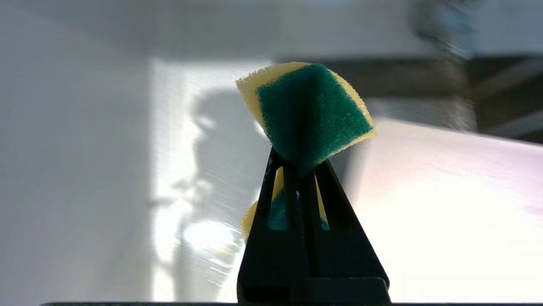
Please tell me the depth of the spot at pixel [259, 137] as seen from the camera.
=> 41.7 cm
How far away from the viewer does the spot at pixel [321, 14] sit?
=> 46.7 cm
Report the point-to-point distance between the spot at pixel [321, 14] and the spot at pixel [259, 137].
=> 24.2 cm
